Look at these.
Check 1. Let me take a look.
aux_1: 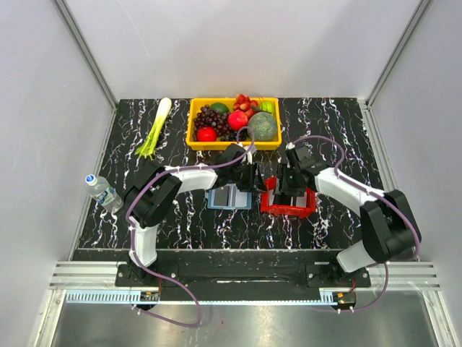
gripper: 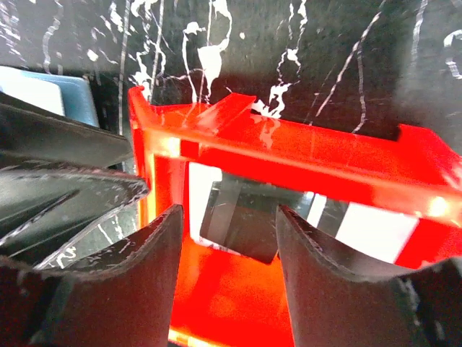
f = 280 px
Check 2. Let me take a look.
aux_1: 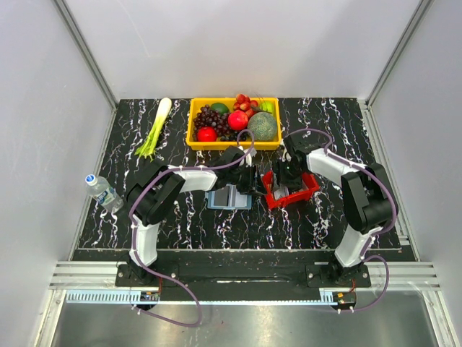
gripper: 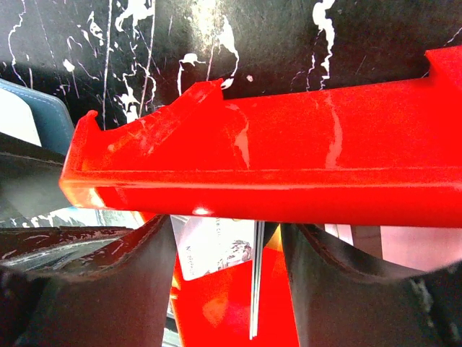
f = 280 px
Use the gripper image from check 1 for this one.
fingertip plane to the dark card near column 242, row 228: 1.7 centimeters
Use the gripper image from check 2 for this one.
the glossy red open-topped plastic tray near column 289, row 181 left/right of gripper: right
